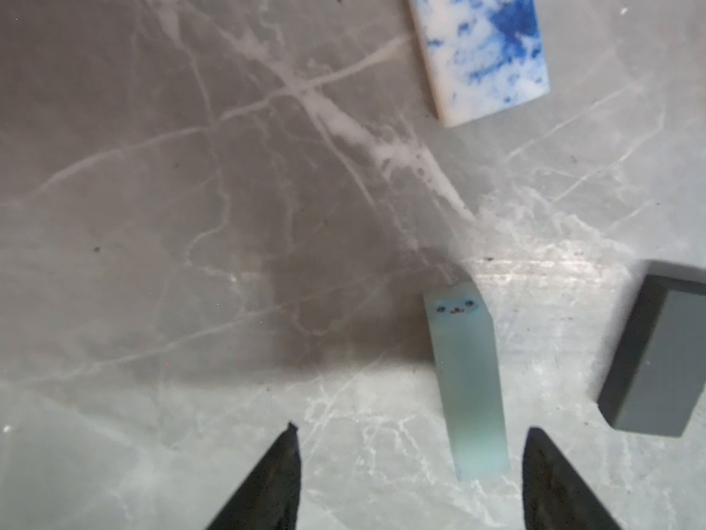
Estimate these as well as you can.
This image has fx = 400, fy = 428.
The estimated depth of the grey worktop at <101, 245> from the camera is 11.1 cm.
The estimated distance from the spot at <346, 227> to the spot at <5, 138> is 7.8 cm.
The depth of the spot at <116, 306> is 11.8 cm.
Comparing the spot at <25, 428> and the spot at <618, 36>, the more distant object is the spot at <25, 428>.
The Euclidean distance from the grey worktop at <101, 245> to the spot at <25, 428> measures 6.1 cm.
